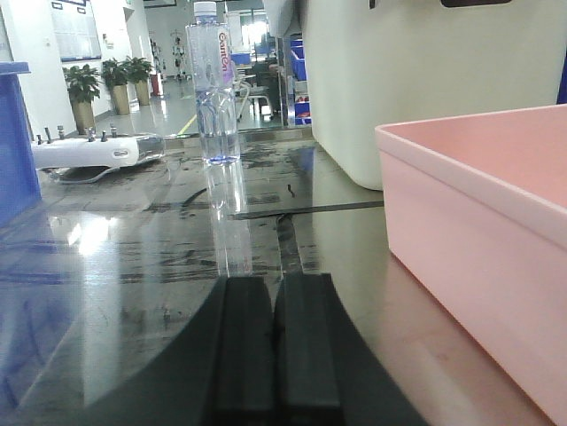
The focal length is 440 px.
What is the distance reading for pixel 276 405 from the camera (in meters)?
0.072

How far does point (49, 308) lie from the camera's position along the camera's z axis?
31.0 centimetres

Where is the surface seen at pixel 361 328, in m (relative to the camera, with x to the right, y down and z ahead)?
(0.052, 0.083, 0.266)

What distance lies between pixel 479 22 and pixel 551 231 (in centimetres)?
31.6

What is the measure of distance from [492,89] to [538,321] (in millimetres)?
312

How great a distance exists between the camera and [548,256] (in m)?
0.176

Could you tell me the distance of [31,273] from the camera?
0.362m

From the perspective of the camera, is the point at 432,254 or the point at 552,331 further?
the point at 432,254

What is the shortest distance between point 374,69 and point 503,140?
141mm

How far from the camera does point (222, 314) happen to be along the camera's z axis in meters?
0.092

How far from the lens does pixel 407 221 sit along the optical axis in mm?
310

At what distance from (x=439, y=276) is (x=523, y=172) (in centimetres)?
14.7

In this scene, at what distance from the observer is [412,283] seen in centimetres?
31.0

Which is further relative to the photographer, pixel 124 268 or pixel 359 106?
pixel 359 106

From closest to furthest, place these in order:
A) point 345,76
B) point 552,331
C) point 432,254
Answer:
1. point 552,331
2. point 432,254
3. point 345,76

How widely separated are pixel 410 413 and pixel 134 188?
55.1 cm

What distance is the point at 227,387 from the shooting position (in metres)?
0.075

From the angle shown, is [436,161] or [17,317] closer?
[436,161]

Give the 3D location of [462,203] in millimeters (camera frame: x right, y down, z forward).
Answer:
(99, 6, 231)

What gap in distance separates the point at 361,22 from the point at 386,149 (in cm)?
17.2

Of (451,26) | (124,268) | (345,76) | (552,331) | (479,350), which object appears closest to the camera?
(552,331)

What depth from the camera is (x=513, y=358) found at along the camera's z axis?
8.46 inches

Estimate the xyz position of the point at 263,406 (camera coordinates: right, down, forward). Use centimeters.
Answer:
(-0.2, 3.5, 7.1)
